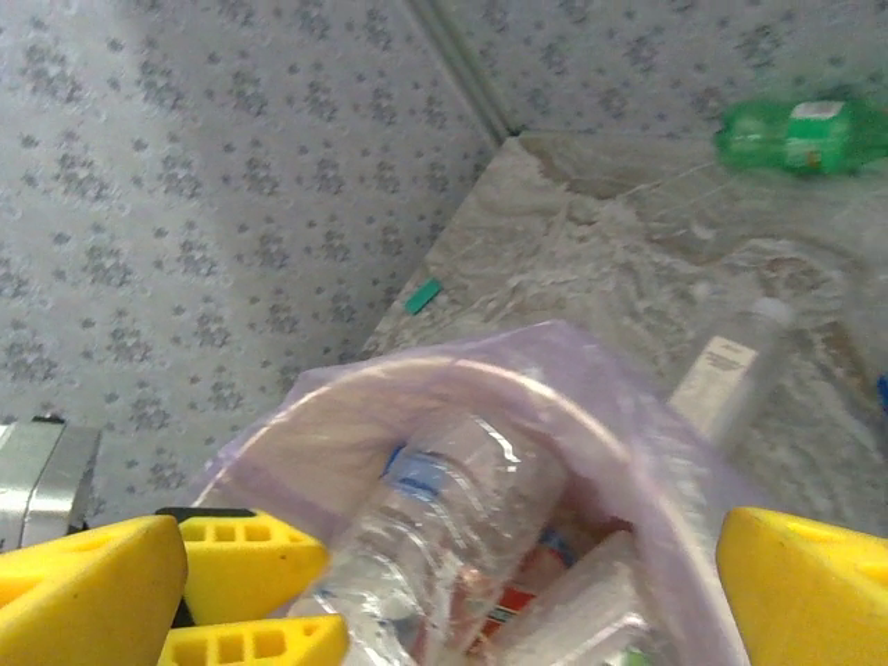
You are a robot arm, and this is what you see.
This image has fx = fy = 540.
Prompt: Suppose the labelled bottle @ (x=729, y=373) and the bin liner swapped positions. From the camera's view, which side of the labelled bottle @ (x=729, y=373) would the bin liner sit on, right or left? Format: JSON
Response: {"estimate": "right"}

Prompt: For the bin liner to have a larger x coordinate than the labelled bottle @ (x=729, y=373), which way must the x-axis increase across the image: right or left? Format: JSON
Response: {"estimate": "left"}

